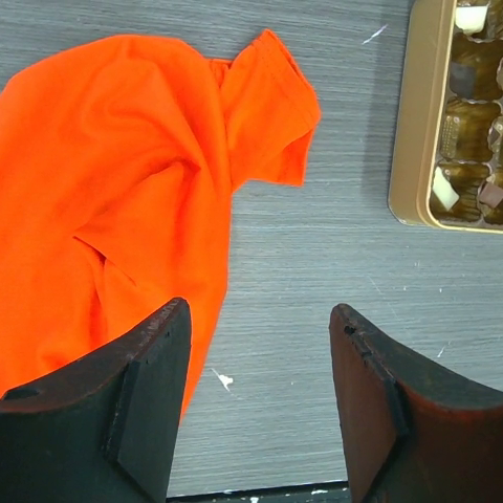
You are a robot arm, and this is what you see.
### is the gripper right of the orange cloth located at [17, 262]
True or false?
True

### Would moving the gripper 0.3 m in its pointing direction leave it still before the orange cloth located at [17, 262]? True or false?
False

